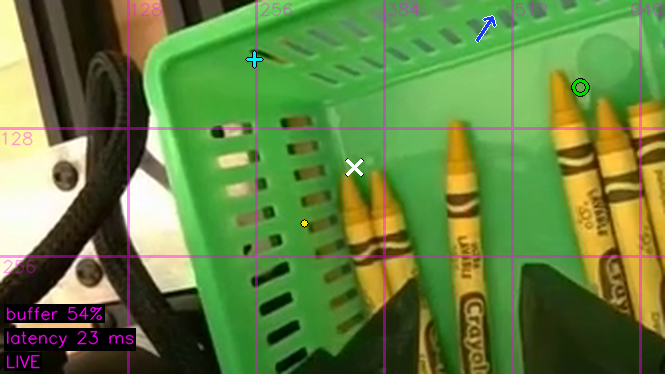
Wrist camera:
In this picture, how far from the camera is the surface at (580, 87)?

0.154m.

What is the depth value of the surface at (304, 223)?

0.168m.

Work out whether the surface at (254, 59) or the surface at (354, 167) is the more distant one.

The surface at (354, 167).

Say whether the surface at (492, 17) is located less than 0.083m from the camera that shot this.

No.

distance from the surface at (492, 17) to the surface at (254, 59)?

0.053m.

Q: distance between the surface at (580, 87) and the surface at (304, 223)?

0.077m.

